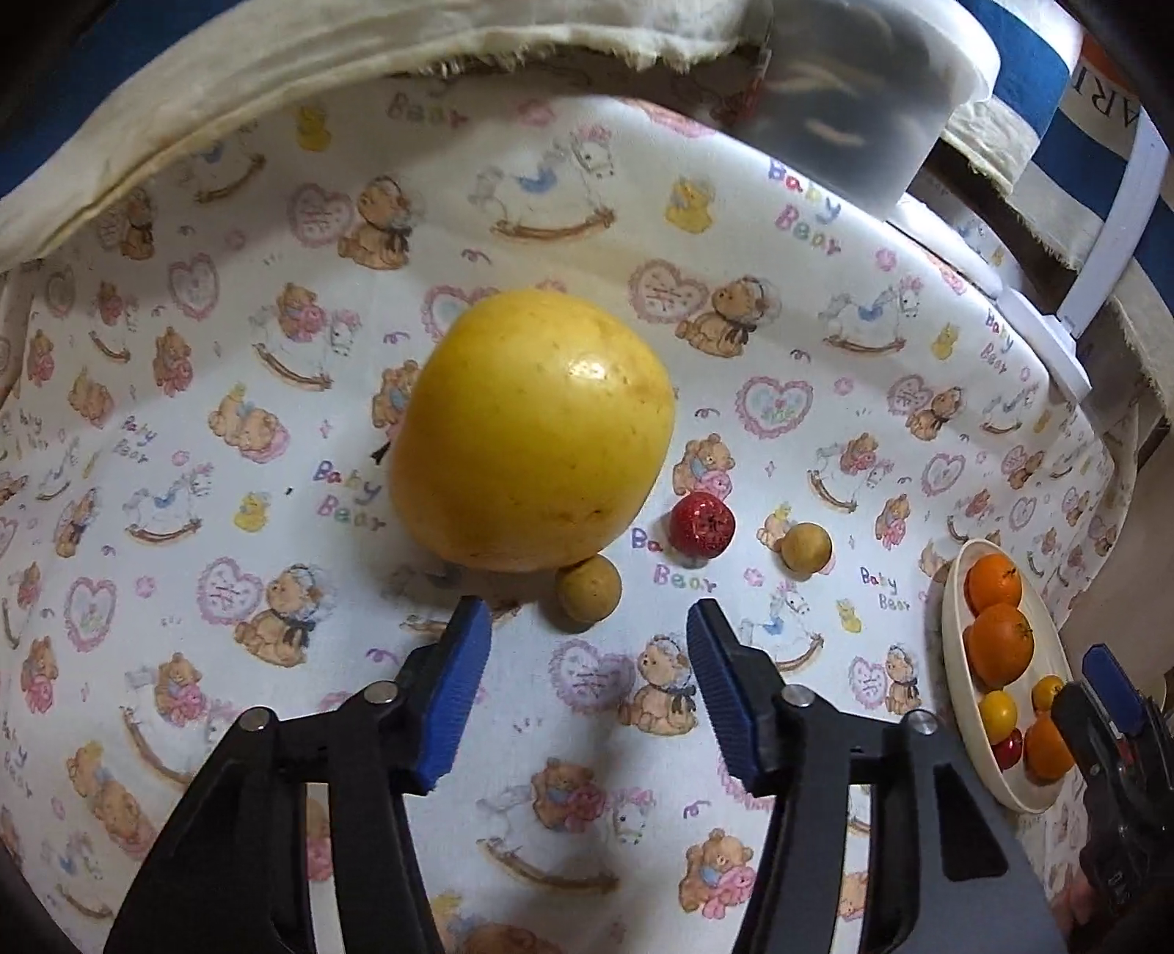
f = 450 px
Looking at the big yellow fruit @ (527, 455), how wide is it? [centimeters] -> ~6.5 centimeters
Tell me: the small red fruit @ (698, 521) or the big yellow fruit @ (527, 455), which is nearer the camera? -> the big yellow fruit
